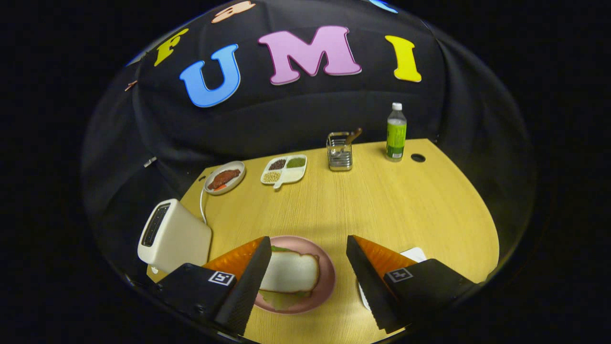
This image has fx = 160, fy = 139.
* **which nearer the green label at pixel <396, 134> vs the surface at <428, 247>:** The surface at <428, 247>.
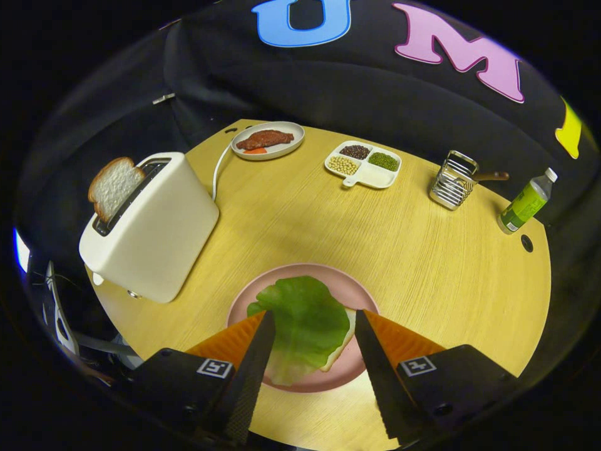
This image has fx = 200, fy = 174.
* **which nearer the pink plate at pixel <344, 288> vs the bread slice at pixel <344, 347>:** The bread slice.
